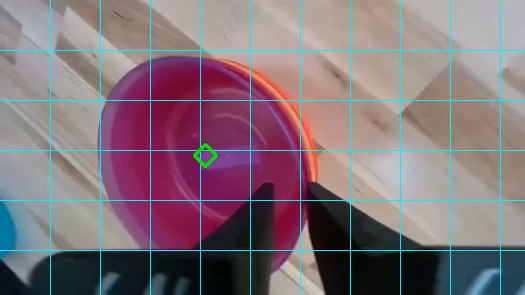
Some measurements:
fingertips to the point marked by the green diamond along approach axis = 5 centimetres
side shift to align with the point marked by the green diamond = 5 centimetres to the left
